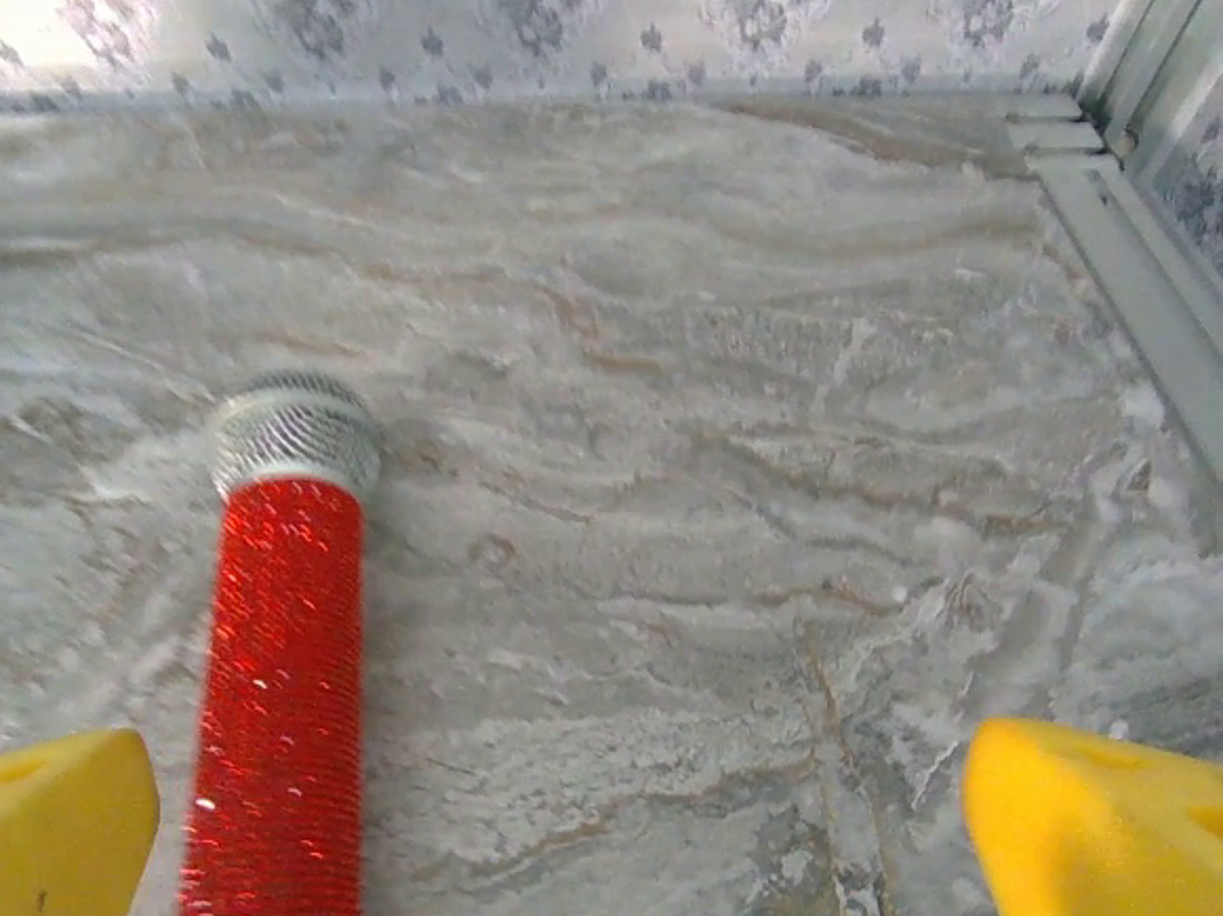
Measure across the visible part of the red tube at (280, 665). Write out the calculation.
Actual size ≈ 3.7 cm
Endpoints: (206, 663), (362, 668)
Size in the image = √((362 - 206)² + (668 - 663)²) = 156 px
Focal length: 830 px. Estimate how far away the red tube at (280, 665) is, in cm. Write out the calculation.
Depth = focal length · actual size / size in the image = 830 · 3.7 / 156 = 19.7 cm
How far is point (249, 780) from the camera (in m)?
0.18
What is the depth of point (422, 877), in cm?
20.1
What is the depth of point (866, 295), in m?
0.32
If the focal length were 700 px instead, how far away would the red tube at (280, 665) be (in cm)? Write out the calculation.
Depth = focal length · actual size / size in the image = 700 · 3.7 / 156 = 16.6 cm
